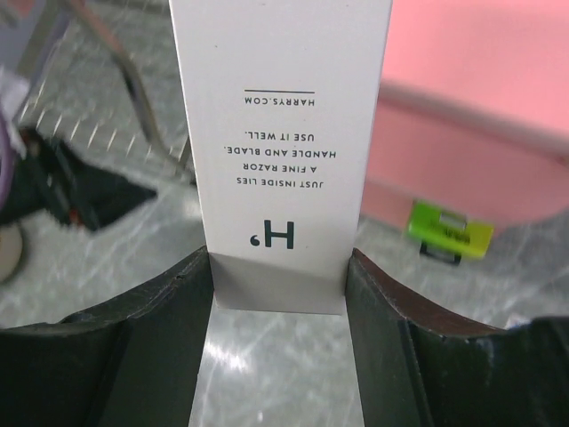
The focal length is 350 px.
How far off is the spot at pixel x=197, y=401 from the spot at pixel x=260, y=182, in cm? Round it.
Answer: 52 centimeters
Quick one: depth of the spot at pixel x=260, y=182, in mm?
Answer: 115 millimeters
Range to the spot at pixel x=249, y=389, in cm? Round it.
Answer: 52 centimeters
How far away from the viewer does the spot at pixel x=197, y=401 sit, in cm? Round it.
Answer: 52 centimeters
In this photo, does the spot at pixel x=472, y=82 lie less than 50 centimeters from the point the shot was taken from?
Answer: Yes
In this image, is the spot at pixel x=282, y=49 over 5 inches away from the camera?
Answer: No
